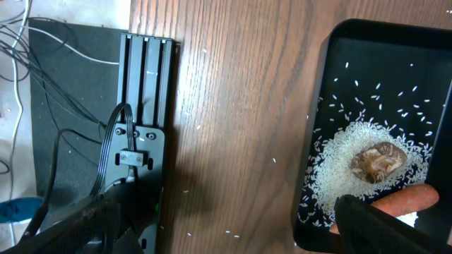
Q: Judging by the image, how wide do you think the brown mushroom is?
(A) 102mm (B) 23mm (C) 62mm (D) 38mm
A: (D) 38mm
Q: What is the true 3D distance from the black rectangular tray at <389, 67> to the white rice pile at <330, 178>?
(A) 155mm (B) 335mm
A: (A) 155mm
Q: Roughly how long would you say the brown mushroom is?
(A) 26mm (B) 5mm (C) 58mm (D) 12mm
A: (C) 58mm
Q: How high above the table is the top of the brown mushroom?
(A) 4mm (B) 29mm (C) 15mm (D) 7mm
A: (B) 29mm
